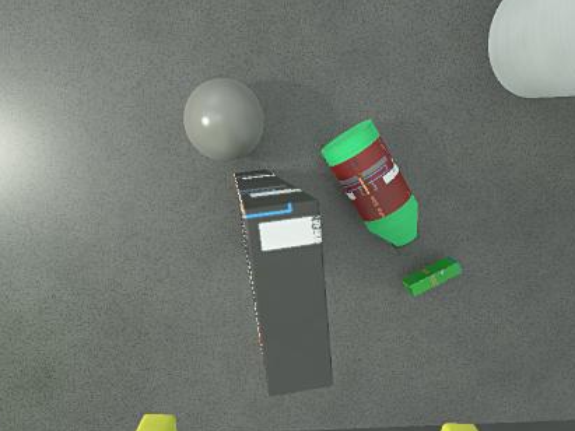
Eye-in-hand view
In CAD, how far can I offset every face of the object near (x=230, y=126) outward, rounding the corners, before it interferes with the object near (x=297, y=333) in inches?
0.5 inches
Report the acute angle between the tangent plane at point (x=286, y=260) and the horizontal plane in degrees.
0 deg
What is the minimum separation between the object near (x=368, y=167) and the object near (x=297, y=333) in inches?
2.1 inches
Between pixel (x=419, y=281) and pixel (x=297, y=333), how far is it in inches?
10.9 inches
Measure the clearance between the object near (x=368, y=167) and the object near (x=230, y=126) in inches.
2.4 inches
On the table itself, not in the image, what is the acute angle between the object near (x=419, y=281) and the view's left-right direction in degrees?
25 deg
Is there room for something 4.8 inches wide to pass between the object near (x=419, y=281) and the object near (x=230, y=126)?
yes
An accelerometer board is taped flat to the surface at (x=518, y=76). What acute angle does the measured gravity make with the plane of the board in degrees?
5 deg
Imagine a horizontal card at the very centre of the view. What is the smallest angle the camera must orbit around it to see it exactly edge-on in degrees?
77 deg
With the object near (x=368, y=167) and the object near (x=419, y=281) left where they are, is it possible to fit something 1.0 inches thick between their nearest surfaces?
yes
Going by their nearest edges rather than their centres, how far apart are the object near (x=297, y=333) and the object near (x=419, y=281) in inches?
5.9 inches
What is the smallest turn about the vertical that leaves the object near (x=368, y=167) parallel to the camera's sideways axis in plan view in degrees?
56 deg
